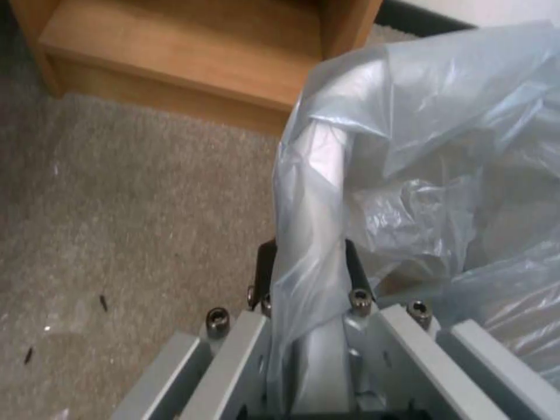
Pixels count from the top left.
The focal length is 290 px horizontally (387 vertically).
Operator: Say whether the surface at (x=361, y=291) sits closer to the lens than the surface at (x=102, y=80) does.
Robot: yes
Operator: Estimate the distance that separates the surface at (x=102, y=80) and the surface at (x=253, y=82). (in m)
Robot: 0.204m
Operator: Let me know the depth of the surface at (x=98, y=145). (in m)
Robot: 0.377m
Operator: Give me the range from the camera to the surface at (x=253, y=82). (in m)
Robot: 0.400m
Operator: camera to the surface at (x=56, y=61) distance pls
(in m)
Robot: 0.360m
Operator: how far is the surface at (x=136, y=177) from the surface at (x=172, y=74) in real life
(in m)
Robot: 0.112m
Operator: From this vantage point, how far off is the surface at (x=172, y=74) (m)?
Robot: 0.369m
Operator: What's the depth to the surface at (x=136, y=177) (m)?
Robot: 0.376m
